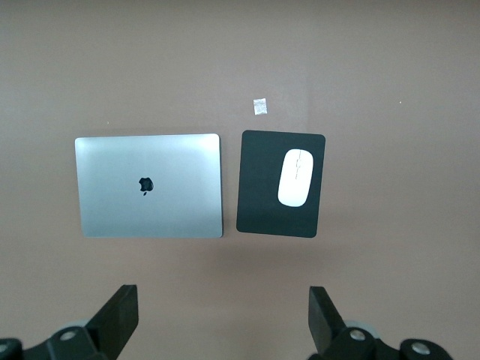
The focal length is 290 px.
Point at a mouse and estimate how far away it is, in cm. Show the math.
Position in the image: (296, 178)
Opposite edges: (290, 205), (301, 149)
Size in the image = √((301 − 290)² + (205 − 149)²) = 57 px
True size ≈ 11.4 cm
Distance from the camera = focal length × true size ÷ size in the image = 290 × 11.4 ÷ 57 = 58.0 cm
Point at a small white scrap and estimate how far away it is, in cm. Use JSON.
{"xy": [260, 107], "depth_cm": 57.2}
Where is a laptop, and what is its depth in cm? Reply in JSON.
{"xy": [151, 185], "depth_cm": 59.9}
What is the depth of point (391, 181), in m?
0.57
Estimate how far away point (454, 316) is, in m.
0.59
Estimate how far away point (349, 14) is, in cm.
53.8
